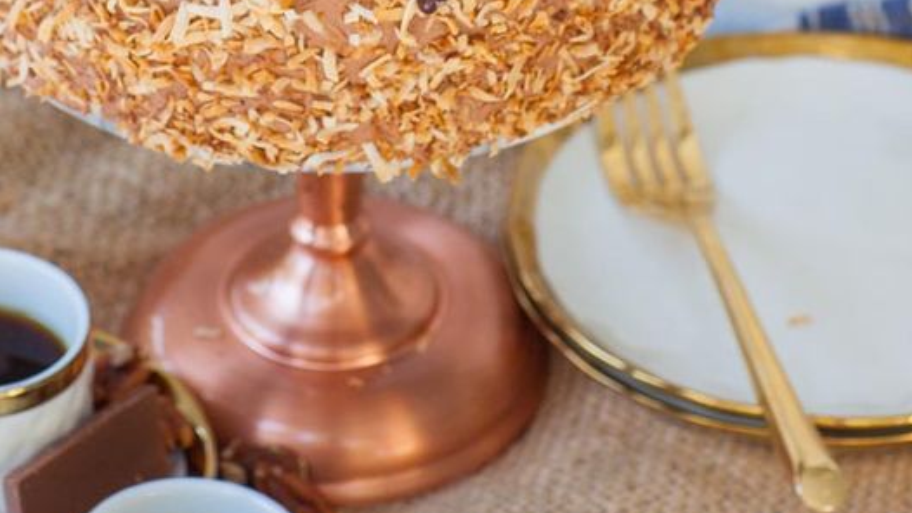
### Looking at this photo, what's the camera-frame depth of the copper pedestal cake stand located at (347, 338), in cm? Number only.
91.6

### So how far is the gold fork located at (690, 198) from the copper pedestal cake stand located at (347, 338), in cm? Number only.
11.5

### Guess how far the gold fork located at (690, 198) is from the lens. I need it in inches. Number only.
38.2

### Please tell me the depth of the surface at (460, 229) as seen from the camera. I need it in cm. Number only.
97.9

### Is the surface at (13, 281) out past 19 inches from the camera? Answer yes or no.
yes

